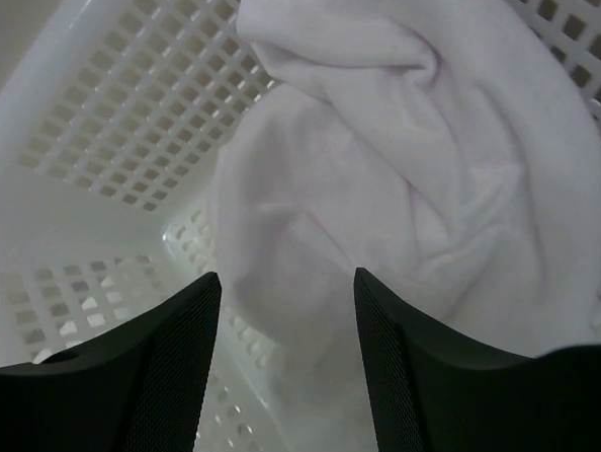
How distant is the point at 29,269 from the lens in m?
0.18

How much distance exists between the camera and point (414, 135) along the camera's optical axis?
16.1 cm

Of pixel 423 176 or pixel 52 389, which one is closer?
pixel 52 389

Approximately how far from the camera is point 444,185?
15.9cm

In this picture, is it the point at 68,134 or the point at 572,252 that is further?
the point at 68,134

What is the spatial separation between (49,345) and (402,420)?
0.513 ft

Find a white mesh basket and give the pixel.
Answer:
(115, 113)

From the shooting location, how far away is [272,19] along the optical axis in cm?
16.8

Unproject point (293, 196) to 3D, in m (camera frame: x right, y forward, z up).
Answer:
(-0.003, 0.189, 0.014)

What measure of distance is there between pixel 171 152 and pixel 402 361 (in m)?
0.18

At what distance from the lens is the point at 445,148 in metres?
0.16

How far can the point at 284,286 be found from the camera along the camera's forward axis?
188 millimetres

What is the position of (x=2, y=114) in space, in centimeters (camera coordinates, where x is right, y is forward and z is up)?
(-12.7, 16.8, 4.8)

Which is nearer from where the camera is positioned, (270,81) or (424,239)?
(424,239)

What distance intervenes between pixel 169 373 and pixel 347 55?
0.14 metres

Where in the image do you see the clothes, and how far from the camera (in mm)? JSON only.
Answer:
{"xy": [399, 162], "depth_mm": 166}

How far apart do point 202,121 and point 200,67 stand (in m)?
0.03

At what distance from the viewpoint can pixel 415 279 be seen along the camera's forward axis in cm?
16.4

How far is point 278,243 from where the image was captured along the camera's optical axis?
18.7 cm
